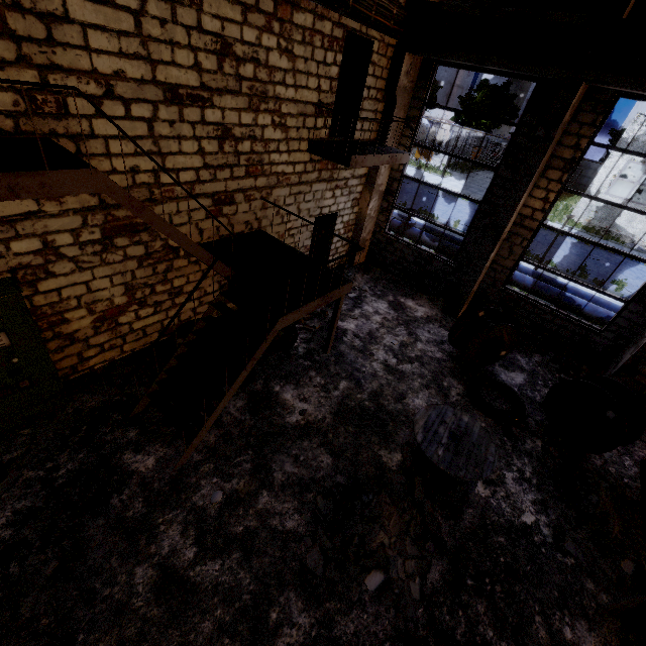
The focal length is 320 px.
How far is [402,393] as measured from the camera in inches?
307

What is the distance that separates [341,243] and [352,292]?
2.04 metres

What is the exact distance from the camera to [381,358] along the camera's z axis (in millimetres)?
8633

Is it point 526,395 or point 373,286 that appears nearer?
point 526,395

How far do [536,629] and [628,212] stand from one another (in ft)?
103

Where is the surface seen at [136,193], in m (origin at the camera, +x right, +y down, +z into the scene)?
(-3.25, -2.27, 5.64)

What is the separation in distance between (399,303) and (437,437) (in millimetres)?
5809

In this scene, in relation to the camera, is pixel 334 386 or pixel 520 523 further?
pixel 334 386

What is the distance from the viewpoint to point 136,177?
551 cm

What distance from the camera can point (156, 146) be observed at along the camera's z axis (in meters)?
5.51

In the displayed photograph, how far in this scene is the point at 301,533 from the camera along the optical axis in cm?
501

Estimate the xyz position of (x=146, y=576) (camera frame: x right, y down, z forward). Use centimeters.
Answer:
(-234, 337, 429)

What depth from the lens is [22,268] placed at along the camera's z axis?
4941 mm

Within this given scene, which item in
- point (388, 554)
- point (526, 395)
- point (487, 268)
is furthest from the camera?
point (487, 268)

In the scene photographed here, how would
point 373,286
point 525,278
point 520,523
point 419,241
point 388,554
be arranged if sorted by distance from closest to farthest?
1. point 388,554
2. point 520,523
3. point 373,286
4. point 525,278
5. point 419,241

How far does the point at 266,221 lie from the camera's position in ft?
27.5

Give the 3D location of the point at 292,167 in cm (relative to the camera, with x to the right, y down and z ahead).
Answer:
(-77, -391, 810)

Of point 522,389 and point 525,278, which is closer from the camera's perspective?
point 522,389

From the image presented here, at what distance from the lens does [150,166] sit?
18.3 ft

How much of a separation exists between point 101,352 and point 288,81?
6.88 m

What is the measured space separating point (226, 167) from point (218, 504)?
6.33 m

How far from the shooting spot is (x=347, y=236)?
1195 cm

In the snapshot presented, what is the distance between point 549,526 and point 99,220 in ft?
31.2
